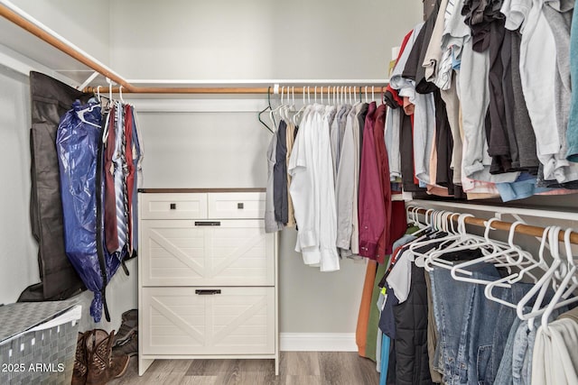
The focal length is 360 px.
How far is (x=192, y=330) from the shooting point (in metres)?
2.23

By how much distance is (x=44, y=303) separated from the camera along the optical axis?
162 cm

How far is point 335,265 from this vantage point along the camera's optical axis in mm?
1868

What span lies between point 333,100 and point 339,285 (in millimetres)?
1327

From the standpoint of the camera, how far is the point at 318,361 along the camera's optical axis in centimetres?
244

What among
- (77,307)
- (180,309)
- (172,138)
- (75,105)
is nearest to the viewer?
(77,307)

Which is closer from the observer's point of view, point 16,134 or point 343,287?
point 16,134

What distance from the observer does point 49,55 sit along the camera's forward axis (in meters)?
1.73

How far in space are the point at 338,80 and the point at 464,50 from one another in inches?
43.6

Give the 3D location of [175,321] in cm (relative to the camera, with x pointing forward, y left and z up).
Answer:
(223, 70, -80)

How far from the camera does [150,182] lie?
104 inches

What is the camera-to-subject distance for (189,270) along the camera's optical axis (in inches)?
88.0

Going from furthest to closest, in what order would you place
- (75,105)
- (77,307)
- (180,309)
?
(180,309)
(75,105)
(77,307)

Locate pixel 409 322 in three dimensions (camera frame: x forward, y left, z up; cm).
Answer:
(136, -46, -49)

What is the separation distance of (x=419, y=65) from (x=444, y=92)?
16 centimetres

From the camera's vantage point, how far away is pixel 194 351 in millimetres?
2232

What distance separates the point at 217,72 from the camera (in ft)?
8.68

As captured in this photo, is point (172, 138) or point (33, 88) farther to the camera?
point (172, 138)

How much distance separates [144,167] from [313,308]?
1.62 m

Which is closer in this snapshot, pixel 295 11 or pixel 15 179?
pixel 15 179

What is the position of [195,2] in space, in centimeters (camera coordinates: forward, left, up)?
(264, 69, 140)

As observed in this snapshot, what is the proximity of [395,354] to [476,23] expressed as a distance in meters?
1.28

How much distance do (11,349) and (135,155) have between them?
45.4 inches
